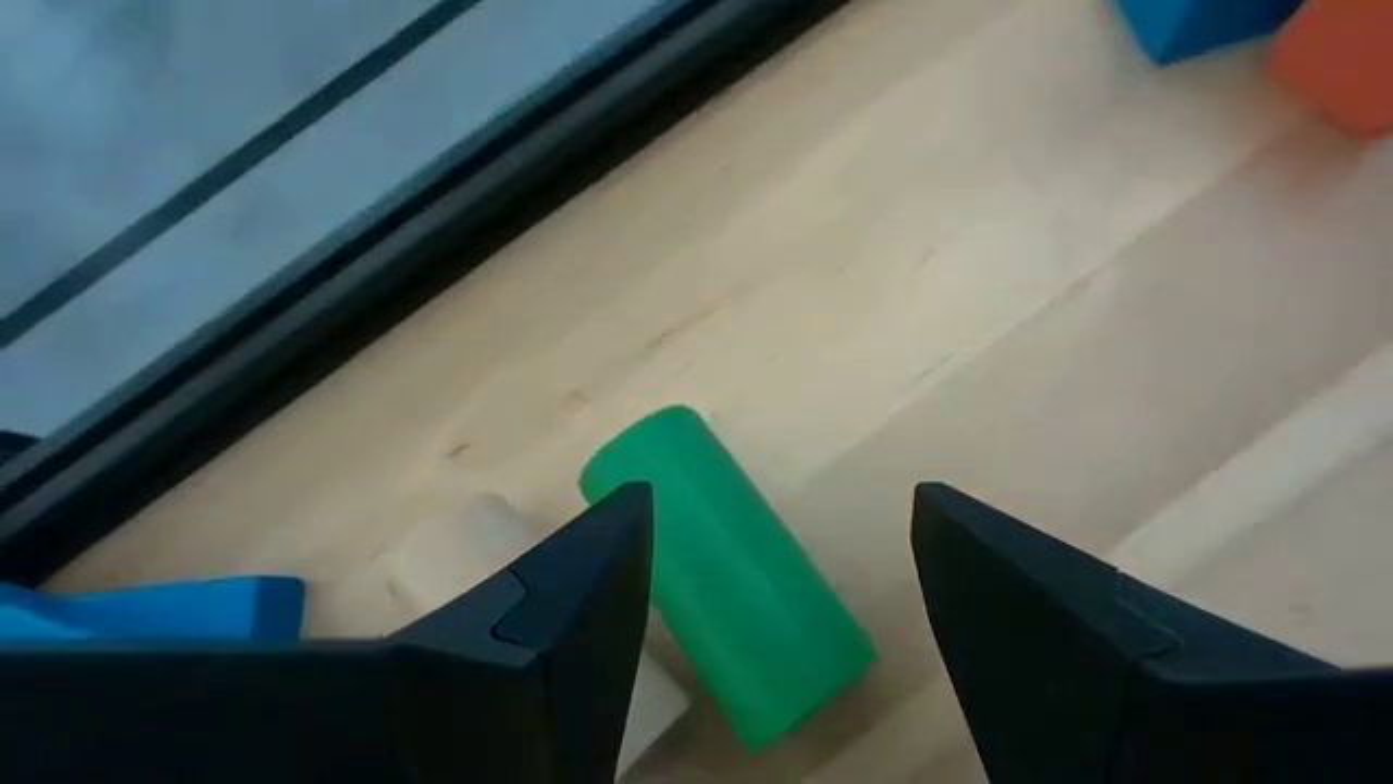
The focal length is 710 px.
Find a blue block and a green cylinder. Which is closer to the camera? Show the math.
Blue block: pixel (164, 610), depth ≈ 15.7 cm
Green cylinder: pixel (725, 576), depth ≈ 12.6 cm
Comparison: 12.6 < 15.7
Closer to the camera: green cylinder
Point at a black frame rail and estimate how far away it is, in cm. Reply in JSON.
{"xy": [414, 218], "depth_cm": 17.5}
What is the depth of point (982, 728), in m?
0.084
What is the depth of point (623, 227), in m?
0.183
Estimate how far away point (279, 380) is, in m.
0.180
